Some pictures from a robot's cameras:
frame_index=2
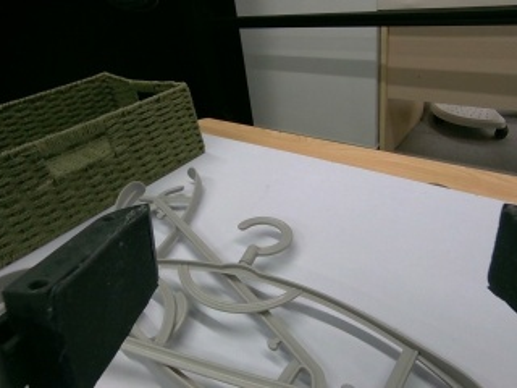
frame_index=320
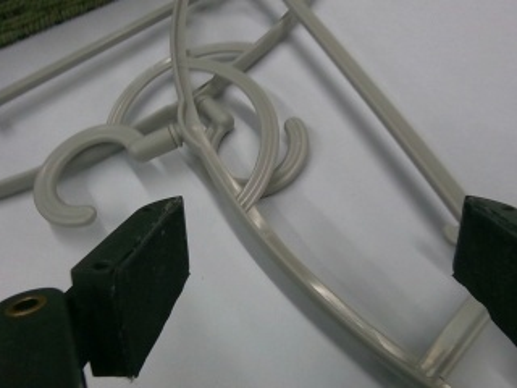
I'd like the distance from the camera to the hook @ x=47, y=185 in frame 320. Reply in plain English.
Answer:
The distance from the camera to the hook @ x=47, y=185 in frame 320 is 20.1 centimeters.
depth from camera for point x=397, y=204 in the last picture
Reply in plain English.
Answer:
The camera sees point x=397, y=204 in the last picture at a depth of 17.0 centimeters.
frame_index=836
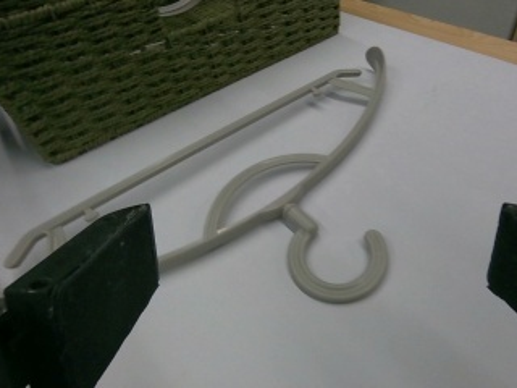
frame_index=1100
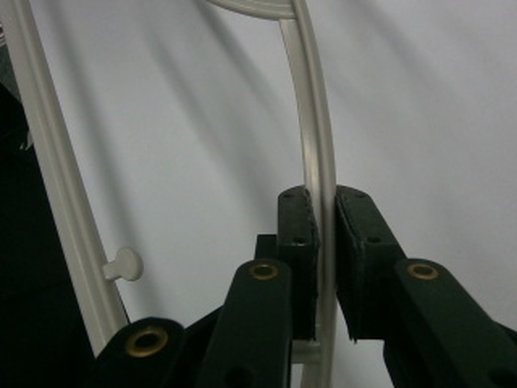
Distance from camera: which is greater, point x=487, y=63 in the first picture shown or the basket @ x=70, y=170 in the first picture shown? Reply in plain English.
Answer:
In terms of distance to the camera, between point x=487, y=63 in the first picture shown and the basket @ x=70, y=170 in the first picture shown the larger belongs to point x=487, y=63 in the first picture shown.
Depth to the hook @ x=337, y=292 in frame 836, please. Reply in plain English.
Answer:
The estimated depth of the hook @ x=337, y=292 in frame 836 from the camera is 20.8 centimeters.
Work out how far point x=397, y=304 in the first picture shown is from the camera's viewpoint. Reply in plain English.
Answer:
Seen from the camera, point x=397, y=304 in the first picture shown lies at a depth of 29.2 centimeters.
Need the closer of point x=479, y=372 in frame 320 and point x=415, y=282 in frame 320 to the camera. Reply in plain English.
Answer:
In the depth comparison of point x=479, y=372 in frame 320 and point x=415, y=282 in frame 320, the closer one is point x=479, y=372 in frame 320.
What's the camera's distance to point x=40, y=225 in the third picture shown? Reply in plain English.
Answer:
From the look of it, point x=40, y=225 in the third picture shown is 27.5 centimeters from the camera.
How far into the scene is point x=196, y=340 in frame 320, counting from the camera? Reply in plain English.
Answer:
From where the picture was taken, point x=196, y=340 in frame 320 is about 15.2 centimeters away.
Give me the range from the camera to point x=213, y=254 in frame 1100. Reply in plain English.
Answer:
The z-distance from the camera to point x=213, y=254 in frame 1100 is 17.8 centimeters.
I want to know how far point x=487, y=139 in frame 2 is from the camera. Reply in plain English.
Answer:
The distance from the camera to point x=487, y=139 in frame 2 is 163.0 centimeters.
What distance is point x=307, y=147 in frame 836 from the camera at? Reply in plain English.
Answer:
The depth of point x=307, y=147 in frame 836 is 30.8 centimeters.
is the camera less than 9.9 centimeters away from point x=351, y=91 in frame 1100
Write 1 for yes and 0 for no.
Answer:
0
